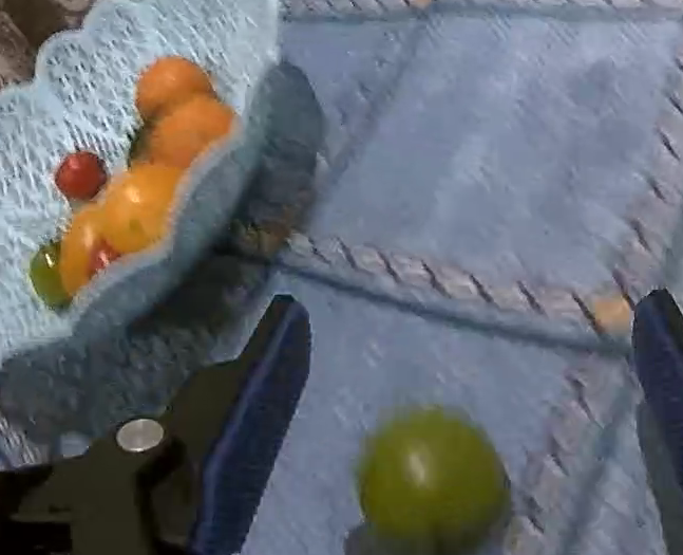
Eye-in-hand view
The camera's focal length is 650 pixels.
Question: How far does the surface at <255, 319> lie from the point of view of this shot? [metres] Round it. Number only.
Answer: 0.22

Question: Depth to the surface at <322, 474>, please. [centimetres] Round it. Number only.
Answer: 18

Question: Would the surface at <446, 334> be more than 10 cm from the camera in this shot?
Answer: yep

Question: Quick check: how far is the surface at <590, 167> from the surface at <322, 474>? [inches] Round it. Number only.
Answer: 5

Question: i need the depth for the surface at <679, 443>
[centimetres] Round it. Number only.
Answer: 9

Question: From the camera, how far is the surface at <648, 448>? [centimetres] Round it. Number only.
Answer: 14

